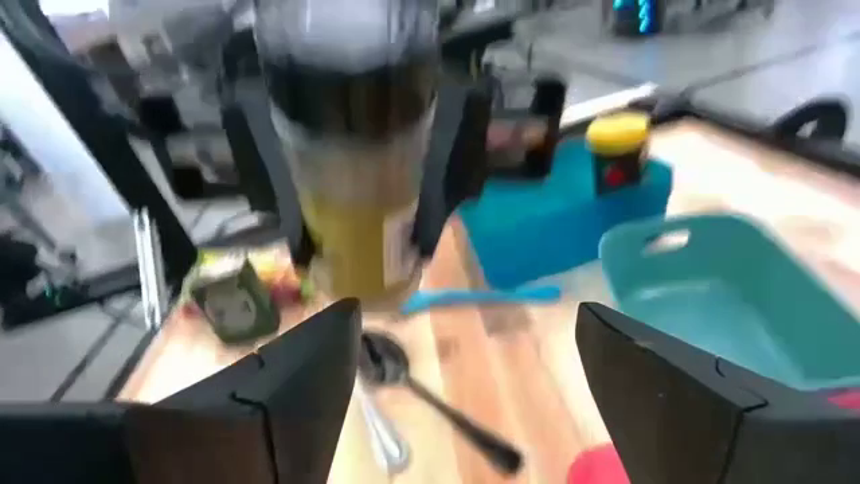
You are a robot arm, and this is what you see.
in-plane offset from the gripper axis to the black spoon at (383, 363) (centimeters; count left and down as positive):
+4.8, +15.4
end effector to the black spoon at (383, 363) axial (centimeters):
19.4
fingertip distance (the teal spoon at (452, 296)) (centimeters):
29.9
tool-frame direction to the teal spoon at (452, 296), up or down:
down
